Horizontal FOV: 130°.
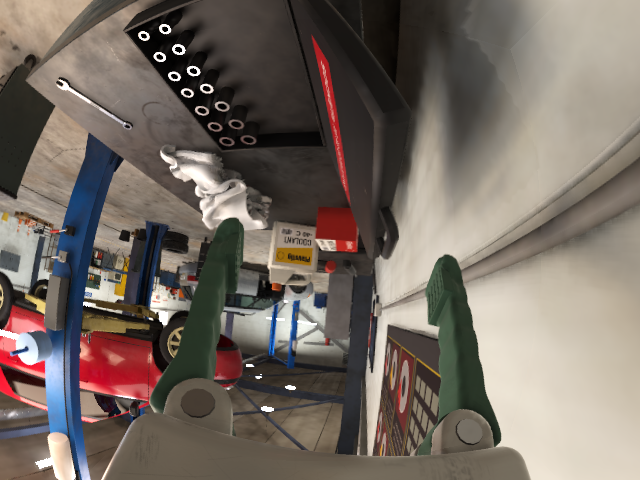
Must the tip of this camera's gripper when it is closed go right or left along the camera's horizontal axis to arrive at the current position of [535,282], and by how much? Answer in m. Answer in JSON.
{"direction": "right", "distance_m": 0.160}

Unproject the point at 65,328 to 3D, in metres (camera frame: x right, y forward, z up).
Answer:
(-1.877, 1.404, -0.653)

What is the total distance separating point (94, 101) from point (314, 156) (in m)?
0.554

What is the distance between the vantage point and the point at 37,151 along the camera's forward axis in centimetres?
198.8

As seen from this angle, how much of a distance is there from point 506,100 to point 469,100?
0.393 feet

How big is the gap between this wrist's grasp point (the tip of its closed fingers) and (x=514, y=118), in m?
0.216

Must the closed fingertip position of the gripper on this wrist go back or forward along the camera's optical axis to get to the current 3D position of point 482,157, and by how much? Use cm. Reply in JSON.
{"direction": "forward", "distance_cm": 12.0}

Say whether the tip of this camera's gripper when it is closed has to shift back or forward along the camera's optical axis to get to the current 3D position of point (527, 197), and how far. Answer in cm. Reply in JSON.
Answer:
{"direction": "forward", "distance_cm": 2.0}

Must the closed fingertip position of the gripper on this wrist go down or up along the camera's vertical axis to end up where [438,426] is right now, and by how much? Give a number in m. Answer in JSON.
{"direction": "down", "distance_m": 0.044}

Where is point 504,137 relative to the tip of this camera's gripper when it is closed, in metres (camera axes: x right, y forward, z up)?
(0.176, 0.056, 0.116)

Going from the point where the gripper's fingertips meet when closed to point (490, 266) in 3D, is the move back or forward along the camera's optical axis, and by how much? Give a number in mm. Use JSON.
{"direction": "forward", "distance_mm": 59}

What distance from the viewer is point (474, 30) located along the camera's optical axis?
256 millimetres

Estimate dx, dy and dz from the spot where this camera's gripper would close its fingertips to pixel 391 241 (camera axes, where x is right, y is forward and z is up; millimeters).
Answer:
(54, 80, 10)

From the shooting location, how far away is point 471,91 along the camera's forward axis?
1.012 ft

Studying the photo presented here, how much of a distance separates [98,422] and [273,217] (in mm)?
7041

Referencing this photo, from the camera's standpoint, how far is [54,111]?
1437mm

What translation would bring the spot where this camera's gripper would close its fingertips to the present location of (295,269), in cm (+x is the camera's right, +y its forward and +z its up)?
(-11.1, 95.8, -10.8)

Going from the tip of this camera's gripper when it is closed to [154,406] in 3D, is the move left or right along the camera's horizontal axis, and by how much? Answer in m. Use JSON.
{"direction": "left", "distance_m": 0.059}

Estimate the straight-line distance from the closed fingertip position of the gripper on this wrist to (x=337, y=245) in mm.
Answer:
843

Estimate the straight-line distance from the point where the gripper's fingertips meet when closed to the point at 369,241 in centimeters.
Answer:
20.4
